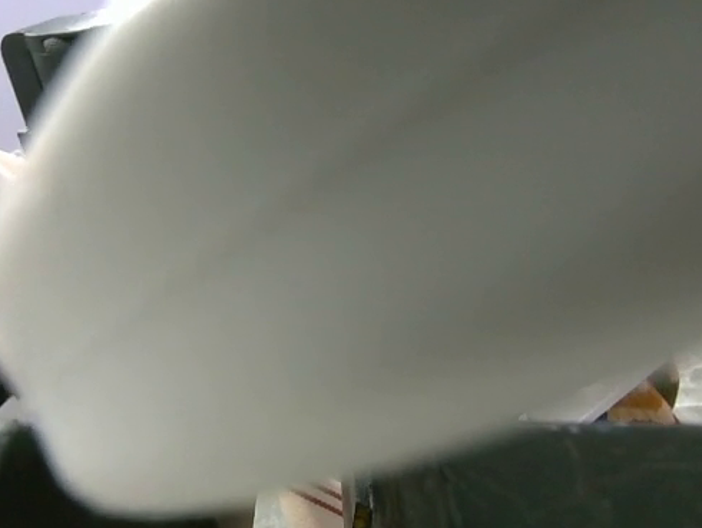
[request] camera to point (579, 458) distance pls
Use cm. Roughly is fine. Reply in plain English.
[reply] The distance between the lens and point (579, 458) is 3 cm.
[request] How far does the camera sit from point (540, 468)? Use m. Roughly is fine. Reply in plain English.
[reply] The distance between the lens and point (540, 468) is 0.03 m.
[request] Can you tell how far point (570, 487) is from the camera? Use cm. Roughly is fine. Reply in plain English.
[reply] Point (570, 487) appears at a camera distance of 3 cm.
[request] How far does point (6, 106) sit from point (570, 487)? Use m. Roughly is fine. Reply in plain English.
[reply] The Euclidean distance from point (570, 487) to point (6, 106) measures 0.80 m.
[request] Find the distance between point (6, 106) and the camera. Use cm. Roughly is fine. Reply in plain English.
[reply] The distance between the lens and point (6, 106) is 67 cm.
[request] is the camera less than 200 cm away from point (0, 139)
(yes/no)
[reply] Yes
